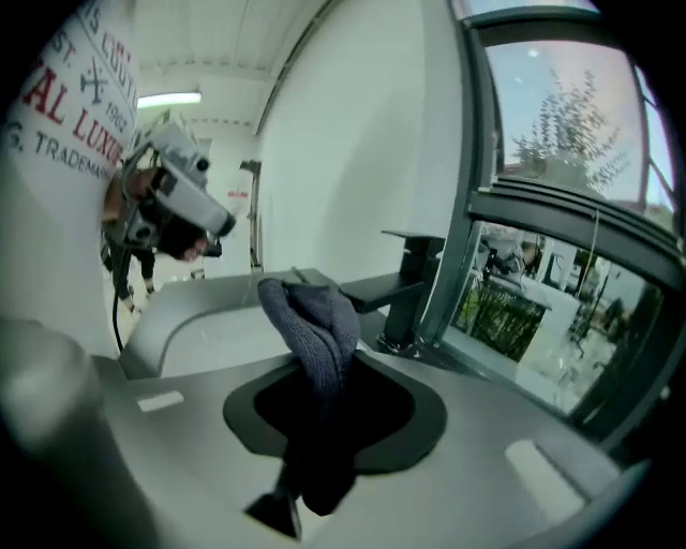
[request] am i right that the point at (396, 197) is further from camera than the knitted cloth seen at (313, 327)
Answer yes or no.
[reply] Yes.
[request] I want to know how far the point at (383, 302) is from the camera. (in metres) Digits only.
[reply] 0.155
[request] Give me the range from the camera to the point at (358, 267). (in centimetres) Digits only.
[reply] 43.6
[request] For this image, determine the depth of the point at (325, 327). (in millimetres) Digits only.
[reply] 97
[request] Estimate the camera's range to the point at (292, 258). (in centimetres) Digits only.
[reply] 93.0
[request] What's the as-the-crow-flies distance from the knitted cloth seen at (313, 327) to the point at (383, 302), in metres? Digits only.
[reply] 0.086
